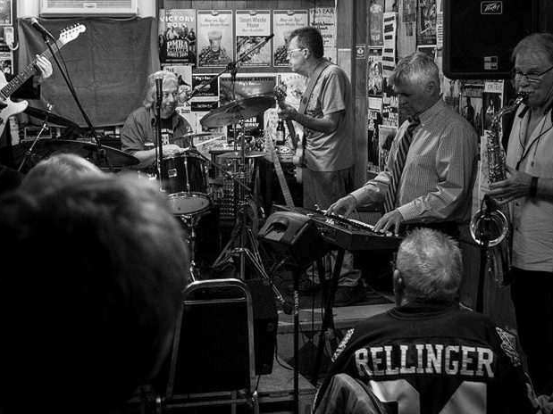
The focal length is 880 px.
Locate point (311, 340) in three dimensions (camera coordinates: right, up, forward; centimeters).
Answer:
(22, -84, 555)

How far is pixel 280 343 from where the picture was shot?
223 inches

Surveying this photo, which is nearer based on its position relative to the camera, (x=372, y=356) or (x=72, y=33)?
(x=372, y=356)

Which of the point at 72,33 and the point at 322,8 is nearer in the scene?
the point at 72,33

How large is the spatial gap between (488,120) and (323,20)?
144 inches

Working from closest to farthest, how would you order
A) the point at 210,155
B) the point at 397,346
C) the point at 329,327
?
the point at 397,346 < the point at 329,327 < the point at 210,155

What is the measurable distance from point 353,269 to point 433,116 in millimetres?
2658

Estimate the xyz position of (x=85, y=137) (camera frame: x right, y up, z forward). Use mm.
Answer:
(-1777, 644, 8143)

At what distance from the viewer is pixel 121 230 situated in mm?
826

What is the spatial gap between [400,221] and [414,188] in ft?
0.87

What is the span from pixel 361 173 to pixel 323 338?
3398mm

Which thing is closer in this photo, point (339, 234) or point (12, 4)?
point (339, 234)

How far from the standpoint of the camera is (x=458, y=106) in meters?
5.83

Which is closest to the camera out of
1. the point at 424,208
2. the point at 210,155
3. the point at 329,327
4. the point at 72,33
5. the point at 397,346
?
the point at 397,346

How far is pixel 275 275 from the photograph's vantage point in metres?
7.53

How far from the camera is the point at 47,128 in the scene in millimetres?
8257

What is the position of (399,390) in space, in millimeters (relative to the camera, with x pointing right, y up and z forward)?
(351, -522, 2499)

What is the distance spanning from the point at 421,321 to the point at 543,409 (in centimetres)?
49

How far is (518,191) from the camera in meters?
3.81

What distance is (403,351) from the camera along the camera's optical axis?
2.50 meters

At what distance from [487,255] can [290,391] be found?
4.00ft

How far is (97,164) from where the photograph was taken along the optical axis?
6.42 metres

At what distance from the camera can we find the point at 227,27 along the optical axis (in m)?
8.76
